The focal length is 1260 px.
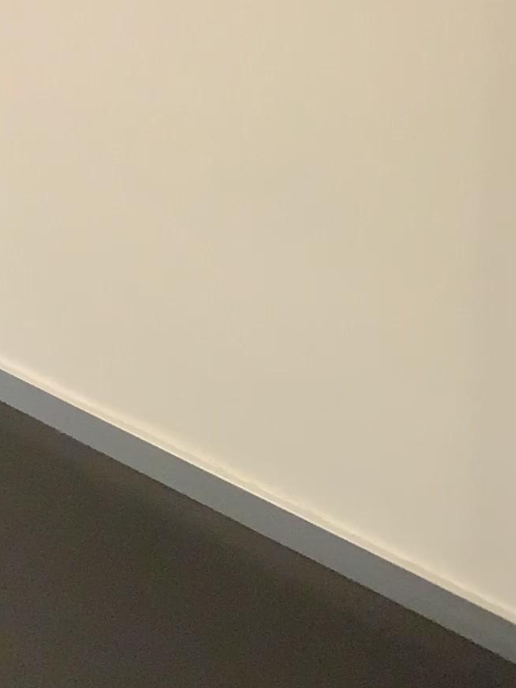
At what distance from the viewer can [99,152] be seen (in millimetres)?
1401

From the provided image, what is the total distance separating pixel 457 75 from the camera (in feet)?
3.39

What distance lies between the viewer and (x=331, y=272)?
1.28 meters

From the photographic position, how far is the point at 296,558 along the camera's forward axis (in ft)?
5.32

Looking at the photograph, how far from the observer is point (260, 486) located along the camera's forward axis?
161 centimetres

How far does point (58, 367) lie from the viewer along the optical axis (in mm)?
1745

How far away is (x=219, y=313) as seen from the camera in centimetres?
144

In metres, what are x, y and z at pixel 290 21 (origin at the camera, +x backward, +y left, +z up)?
(-1.11, -0.03, 0.28)

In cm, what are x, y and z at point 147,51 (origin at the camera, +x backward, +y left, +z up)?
(-125, 11, 28)

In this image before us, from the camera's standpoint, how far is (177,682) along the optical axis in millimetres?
1516

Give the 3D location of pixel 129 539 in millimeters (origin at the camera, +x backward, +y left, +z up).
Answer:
(-1688, 172, -263)

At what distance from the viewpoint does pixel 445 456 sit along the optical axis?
4.40 ft
